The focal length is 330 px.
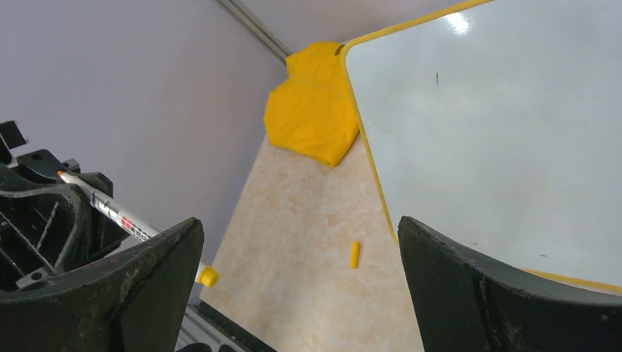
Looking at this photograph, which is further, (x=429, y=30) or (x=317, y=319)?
(x=317, y=319)

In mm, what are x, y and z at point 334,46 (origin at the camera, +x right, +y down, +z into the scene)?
(55, -300, 748)

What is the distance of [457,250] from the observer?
3.96 inches

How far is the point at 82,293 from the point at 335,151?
57.9 centimetres

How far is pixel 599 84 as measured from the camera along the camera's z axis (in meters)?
0.233

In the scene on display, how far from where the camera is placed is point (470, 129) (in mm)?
307

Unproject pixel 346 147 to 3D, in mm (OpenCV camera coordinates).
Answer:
(69, -54, 631)

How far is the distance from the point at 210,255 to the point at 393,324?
54.1cm

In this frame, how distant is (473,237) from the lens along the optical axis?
14.28 inches

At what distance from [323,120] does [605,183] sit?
18.97 inches

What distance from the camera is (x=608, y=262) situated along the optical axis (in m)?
0.289

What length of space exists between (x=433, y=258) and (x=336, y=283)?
0.445 m

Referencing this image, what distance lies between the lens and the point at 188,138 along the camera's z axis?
782mm

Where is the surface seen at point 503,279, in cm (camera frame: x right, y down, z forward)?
(4.6, 2.5, 7.7)

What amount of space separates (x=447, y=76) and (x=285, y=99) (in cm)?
50.2

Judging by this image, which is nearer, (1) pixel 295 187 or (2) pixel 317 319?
(2) pixel 317 319

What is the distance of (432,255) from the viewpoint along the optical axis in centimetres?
10.8

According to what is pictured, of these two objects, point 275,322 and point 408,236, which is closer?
point 408,236

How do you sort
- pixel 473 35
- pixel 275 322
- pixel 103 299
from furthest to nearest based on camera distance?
pixel 275 322 → pixel 473 35 → pixel 103 299

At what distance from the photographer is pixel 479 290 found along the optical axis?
0.080 meters

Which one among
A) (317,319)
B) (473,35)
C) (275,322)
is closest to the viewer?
(473,35)

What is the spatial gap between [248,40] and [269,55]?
74 mm

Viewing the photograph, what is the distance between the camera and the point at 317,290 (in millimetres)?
544
